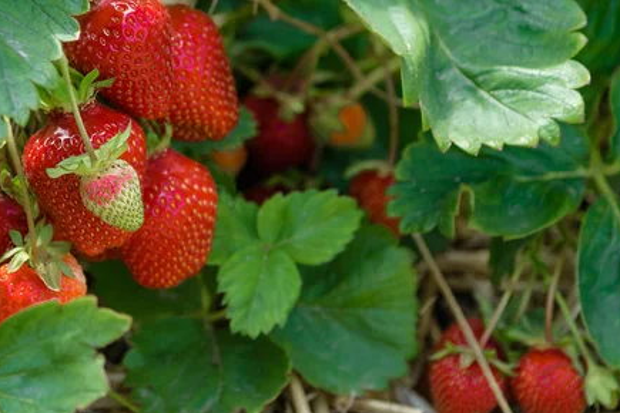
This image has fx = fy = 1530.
farther from camera (the strawberry cluster at [526, 385] vs the strawberry stem at [22, 185]): strawberry cluster
lens-to-green leaf at [466, 13] distance (metres): 0.458
the surface at [432, 80] range from camera (metres): 0.444
more distant: the surface at [24, 292] or the surface at [418, 370]: surface at [418, 370]
sensor-to-surface at [194, 79] distance (metres): 0.430
